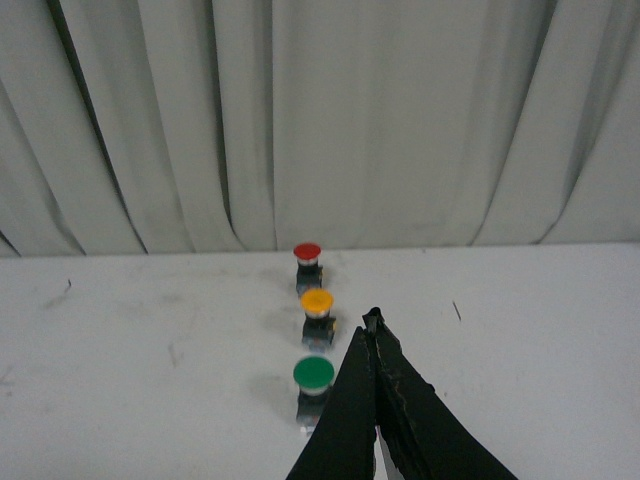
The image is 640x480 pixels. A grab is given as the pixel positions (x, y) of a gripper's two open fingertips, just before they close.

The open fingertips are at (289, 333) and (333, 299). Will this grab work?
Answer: Yes

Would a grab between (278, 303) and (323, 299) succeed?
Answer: No

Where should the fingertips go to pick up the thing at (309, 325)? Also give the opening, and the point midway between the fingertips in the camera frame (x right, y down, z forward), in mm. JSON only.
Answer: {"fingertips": [[293, 319], [340, 317]], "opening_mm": 57, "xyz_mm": [-4, 88, 478]}

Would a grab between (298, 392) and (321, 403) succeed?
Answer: No

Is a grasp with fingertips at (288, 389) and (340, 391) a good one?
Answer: Yes

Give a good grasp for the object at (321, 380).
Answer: [[284, 393], [344, 389]]

